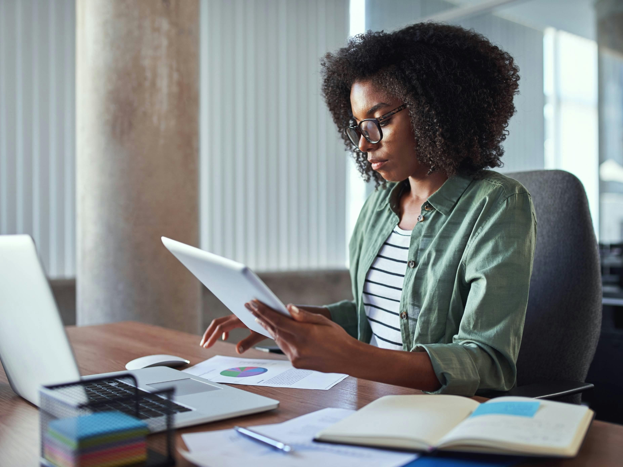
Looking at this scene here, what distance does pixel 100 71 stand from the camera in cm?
254

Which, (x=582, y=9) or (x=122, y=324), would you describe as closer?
(x=122, y=324)

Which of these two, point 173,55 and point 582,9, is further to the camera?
point 582,9

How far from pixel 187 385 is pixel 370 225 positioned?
0.75 metres

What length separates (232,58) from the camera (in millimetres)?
3590

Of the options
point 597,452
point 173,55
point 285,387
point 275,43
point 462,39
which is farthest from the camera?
point 275,43

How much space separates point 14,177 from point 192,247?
2448 millimetres

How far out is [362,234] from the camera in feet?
5.38

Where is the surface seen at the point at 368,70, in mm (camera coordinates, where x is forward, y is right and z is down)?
(1414, 138, -397)

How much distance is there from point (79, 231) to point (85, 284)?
24cm

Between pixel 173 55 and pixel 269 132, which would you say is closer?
pixel 173 55

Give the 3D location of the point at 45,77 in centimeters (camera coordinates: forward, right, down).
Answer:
(295, -133, -78)

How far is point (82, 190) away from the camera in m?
2.63

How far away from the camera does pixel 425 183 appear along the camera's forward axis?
144 centimetres

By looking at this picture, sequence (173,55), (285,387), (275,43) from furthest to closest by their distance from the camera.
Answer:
1. (275,43)
2. (173,55)
3. (285,387)

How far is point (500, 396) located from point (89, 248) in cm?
216

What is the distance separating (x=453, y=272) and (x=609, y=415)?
1.69 m

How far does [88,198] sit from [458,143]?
1.84 meters

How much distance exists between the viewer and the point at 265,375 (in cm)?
113

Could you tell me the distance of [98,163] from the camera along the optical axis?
2579mm

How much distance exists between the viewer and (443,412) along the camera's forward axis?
772 millimetres

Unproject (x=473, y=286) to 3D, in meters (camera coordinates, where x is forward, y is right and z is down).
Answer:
(1.12, 0.31, 0.10)

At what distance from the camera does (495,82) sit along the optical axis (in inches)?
53.6
